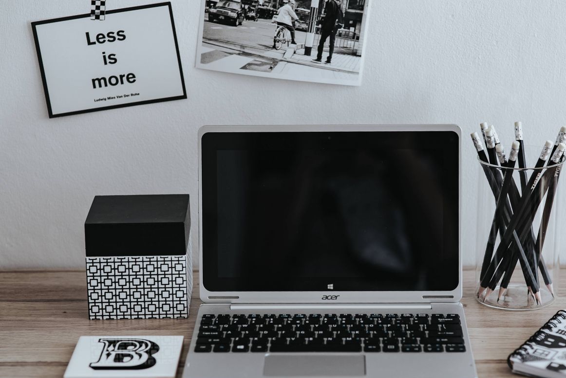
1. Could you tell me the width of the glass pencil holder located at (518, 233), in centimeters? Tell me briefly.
The width across the glass pencil holder located at (518, 233) works out to 8.4cm.
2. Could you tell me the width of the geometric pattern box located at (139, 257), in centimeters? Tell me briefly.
The width across the geometric pattern box located at (139, 257) works out to 10.5cm.
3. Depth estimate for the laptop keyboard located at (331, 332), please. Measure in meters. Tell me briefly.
The laptop keyboard located at (331, 332) appears at a camera distance of 0.874m.
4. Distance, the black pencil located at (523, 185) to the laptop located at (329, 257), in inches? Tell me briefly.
The black pencil located at (523, 185) and the laptop located at (329, 257) are 8.3in apart.
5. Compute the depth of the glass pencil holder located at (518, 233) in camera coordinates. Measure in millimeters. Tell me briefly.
The camera sees the glass pencil holder located at (518, 233) at a depth of 932mm.
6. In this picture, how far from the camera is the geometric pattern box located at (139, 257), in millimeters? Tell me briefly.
Measured from the camera, the geometric pattern box located at (139, 257) is 914mm away.
